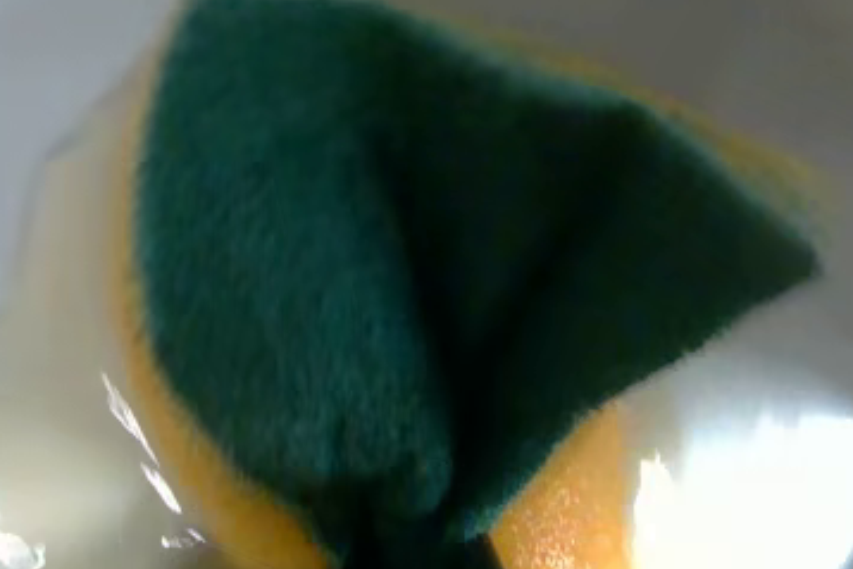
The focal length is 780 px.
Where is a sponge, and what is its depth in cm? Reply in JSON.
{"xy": [451, 236], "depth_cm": 10.6}
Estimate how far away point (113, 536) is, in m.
0.10
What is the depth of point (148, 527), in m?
0.10
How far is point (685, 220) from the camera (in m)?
0.12
